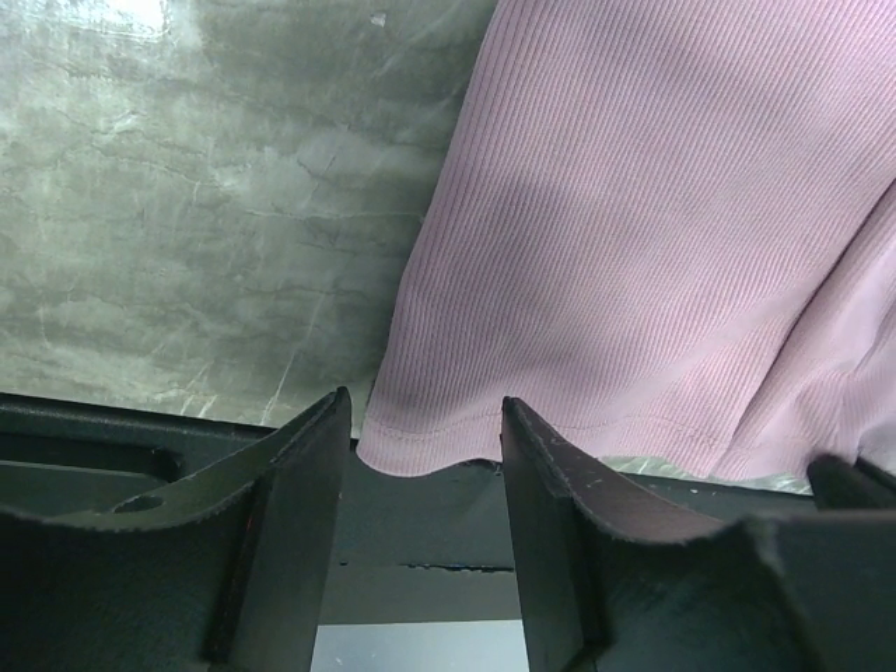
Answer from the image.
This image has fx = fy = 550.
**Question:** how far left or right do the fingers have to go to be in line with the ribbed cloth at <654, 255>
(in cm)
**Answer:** 6.1 cm to the right.

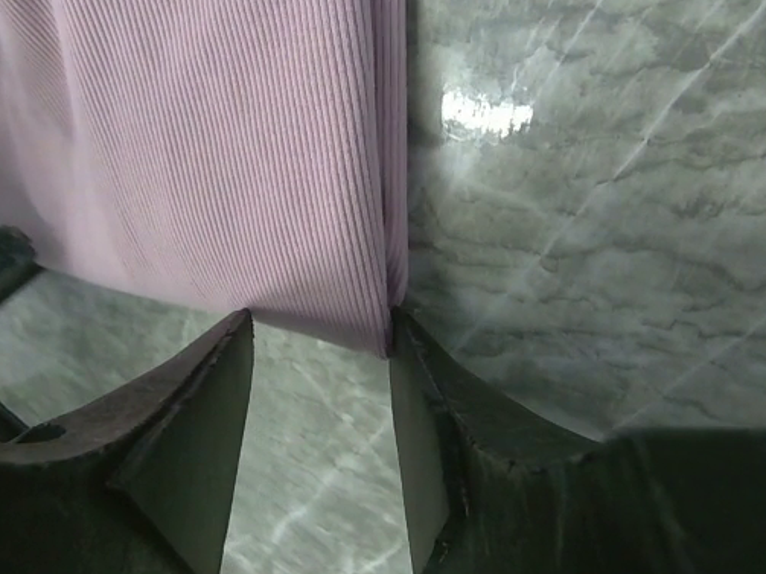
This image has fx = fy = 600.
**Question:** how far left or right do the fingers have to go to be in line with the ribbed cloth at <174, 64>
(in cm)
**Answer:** 3.4 cm to the left.

